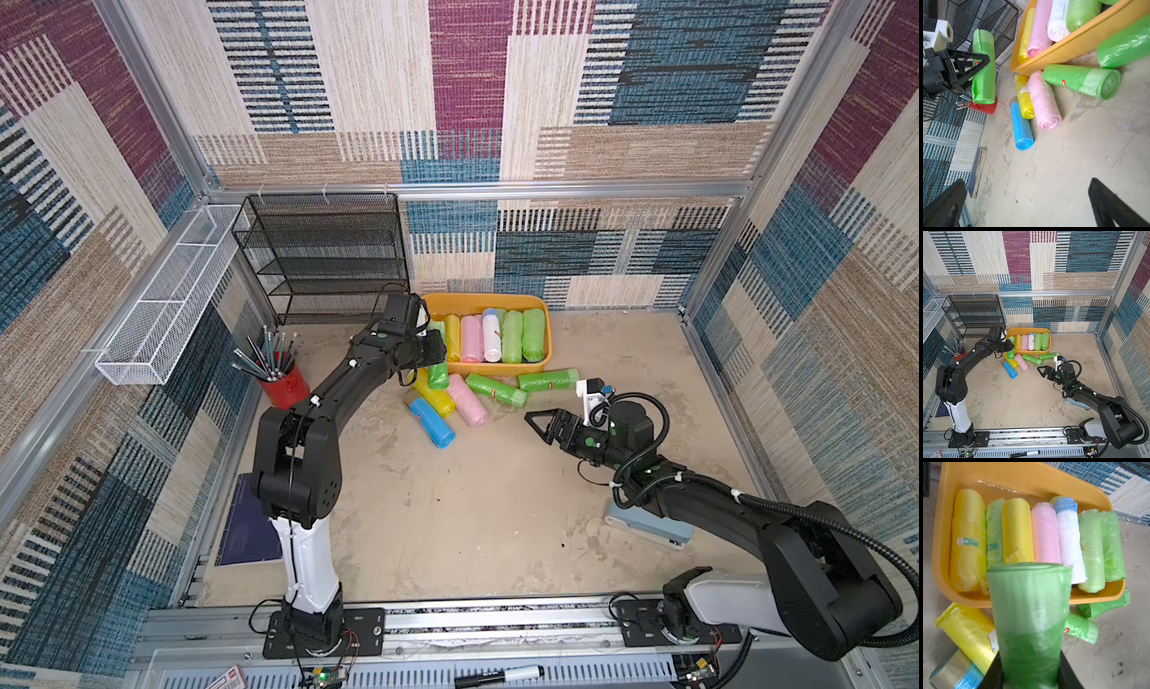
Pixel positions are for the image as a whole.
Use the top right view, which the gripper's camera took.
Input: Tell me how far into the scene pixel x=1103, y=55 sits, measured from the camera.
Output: 19.4 cm.
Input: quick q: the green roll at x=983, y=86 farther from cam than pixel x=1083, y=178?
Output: Yes.
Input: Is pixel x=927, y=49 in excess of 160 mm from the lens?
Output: Yes.
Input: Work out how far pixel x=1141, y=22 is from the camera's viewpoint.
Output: 16.6 cm.
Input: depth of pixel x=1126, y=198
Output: 16.2 cm.
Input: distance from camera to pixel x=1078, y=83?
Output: 21.6 cm.
